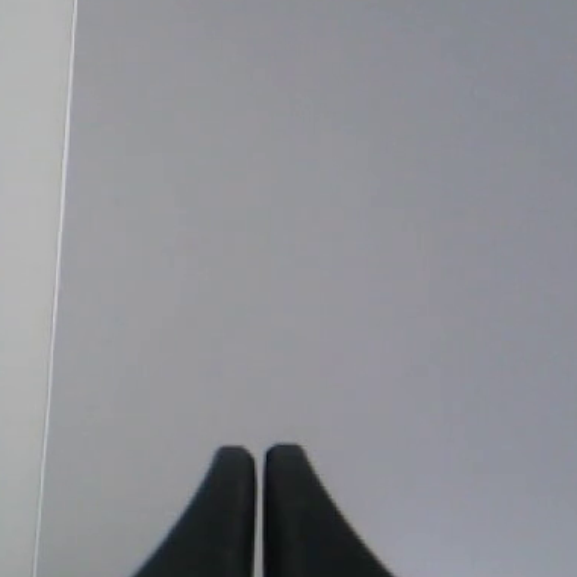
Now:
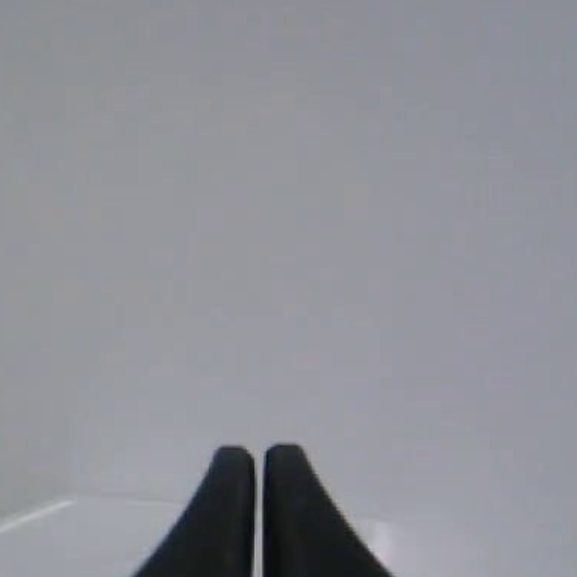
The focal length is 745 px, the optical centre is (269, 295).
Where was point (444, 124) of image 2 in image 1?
out of view
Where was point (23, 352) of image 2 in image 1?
[312, 437]
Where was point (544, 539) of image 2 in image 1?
out of view
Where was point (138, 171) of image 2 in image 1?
[421, 268]
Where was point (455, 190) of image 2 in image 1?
out of view
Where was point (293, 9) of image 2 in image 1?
out of view
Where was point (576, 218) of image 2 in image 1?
out of view
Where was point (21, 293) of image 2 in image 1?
[311, 381]
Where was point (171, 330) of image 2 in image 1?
[455, 426]
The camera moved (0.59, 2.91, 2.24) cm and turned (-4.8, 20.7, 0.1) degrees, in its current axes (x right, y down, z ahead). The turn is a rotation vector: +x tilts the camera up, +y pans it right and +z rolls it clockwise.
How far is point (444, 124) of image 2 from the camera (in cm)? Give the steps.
Same point in image 1: out of view, so can't triangulate
Depth by eye ≈ 63.1 cm
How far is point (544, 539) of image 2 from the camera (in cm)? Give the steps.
Same point in image 1: out of view, so can't triangulate
Depth by eye ≈ 62.5 cm
